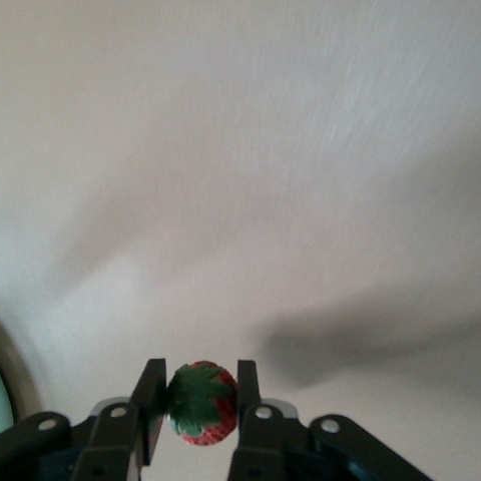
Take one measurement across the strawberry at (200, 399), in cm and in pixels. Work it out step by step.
Physical size ≈ 3.0 cm
Edge pixels: (200, 361), (200, 445)
Size in pixels = 445 - 361 = 84 px
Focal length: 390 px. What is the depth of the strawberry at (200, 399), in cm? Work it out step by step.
Depth = focal length · physical size / size in pixels = 390 · 3.0 / 84 = 13.9 cm
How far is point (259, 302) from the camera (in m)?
0.19
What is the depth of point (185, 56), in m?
0.18
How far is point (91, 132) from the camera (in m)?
0.23
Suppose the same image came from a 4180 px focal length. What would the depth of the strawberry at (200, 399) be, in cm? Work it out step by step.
Depth = focal length · physical size / size in pixels = 4180 · 3.0 / 84 = 149.3 cm
